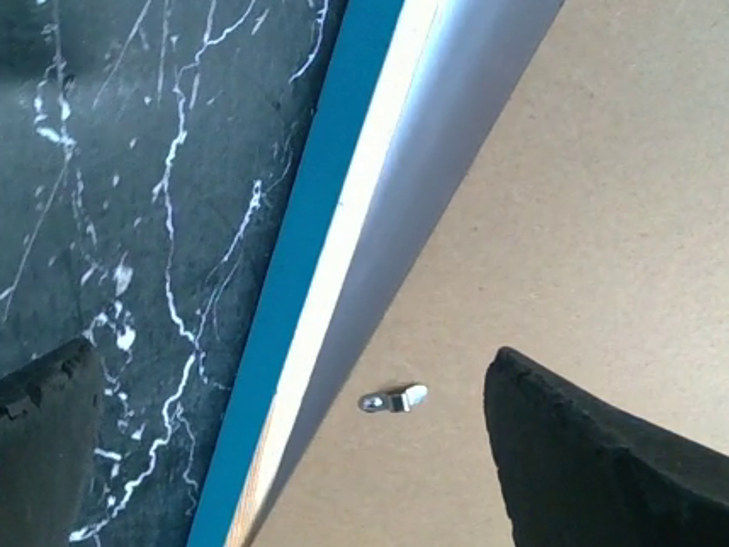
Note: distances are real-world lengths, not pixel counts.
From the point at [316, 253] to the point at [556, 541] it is 13 cm.
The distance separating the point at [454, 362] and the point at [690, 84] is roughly 11 cm.
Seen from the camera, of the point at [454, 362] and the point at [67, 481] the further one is the point at [454, 362].
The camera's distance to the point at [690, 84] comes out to 22 cm.
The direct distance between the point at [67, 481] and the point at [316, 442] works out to 14 cm.
